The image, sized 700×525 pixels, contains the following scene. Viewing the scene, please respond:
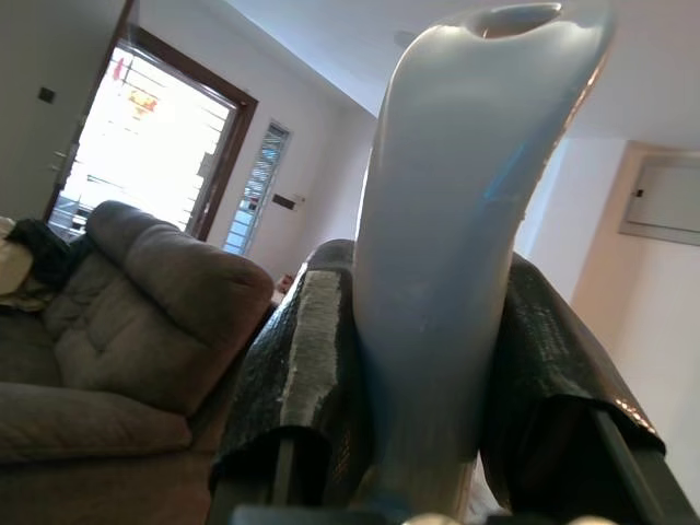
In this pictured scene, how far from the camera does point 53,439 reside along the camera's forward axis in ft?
2.707

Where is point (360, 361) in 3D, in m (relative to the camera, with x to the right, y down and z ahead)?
(0.001, 0.015, 0.063)

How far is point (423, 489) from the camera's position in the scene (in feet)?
0.226

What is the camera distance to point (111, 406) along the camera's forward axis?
3.047ft

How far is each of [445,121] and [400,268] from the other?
2.2 centimetres

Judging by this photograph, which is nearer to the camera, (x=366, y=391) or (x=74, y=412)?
(x=366, y=391)

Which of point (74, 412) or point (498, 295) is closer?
point (498, 295)

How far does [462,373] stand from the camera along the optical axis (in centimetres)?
6.2

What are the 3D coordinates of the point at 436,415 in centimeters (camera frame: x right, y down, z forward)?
(1.2, 2.3, 6.4)

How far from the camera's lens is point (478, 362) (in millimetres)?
63

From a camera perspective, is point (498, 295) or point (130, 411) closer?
point (498, 295)

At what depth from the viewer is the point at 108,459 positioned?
0.876 metres

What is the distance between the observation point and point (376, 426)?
0.067 metres

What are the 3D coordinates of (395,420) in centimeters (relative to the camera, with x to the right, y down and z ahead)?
(0.7, 2.4, 6.6)

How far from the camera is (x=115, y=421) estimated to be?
89.6 centimetres

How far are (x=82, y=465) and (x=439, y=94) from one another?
1038 millimetres

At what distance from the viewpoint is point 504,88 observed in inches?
2.45

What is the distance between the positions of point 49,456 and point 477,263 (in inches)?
40.13
